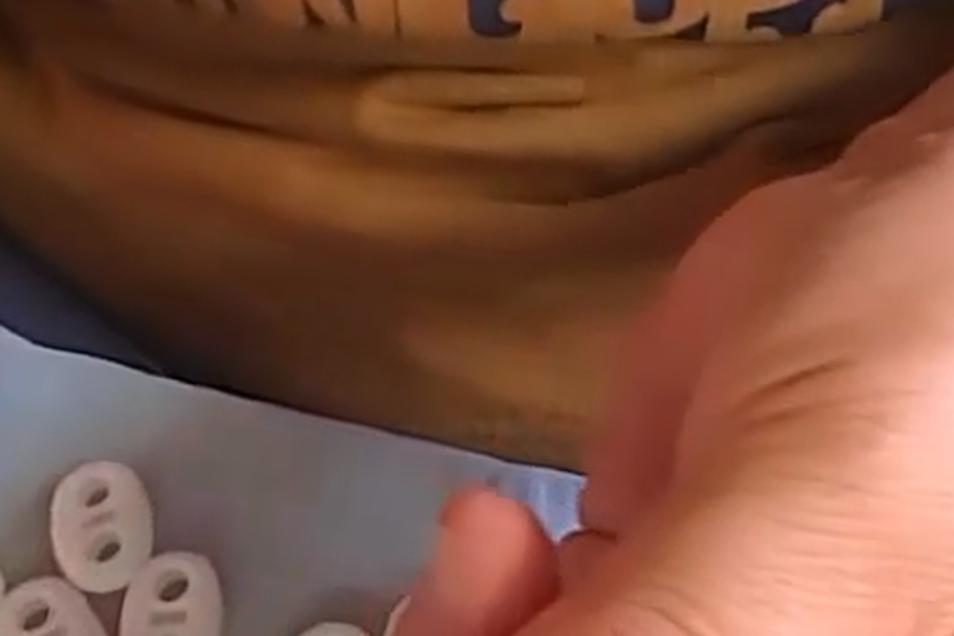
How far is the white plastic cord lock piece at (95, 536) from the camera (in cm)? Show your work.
Edge pixels: (101, 461), (101, 594)
True span: about 2.2 cm
Span in pixels = 594 - 461 = 133 px
Focal length: about 1270 px
Distance = focal length * true span / span in pixels = 1270 * 2.2 / 133 = 21.0 cm
